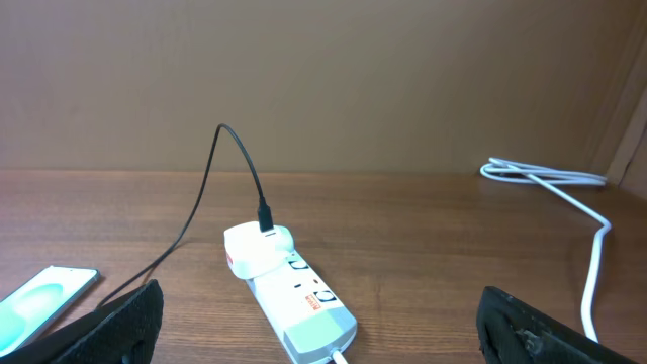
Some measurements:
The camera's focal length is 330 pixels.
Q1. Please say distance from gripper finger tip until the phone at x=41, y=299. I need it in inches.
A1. The distance from the fingertips to the phone at x=41, y=299 is 14.8 inches.

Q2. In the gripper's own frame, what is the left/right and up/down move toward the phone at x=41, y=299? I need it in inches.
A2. To line the gripper up with the phone at x=41, y=299 in its own frame, it should move 11.2 inches left and 6.9 inches down.

